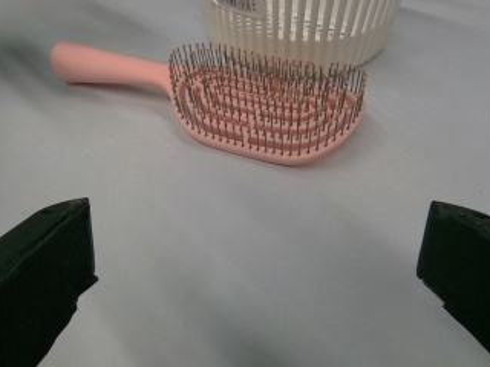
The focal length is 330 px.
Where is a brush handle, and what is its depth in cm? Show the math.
Position in the image: (83, 64)
Edges: (109, 83), (113, 53)
Span in the image = √((113 - 109)² + (83 - 53)²) = 30 px
Real span ≈ 2.2 cm
Depth = focal length · real span / span in the image = 330 · 2.2 / 30 = 24.2 cm
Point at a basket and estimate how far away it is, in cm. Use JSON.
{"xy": [323, 32], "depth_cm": 20.8}
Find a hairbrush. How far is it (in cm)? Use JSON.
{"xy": [270, 109], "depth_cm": 20.0}
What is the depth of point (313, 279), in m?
0.150
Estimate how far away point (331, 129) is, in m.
0.185
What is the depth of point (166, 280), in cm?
15.7
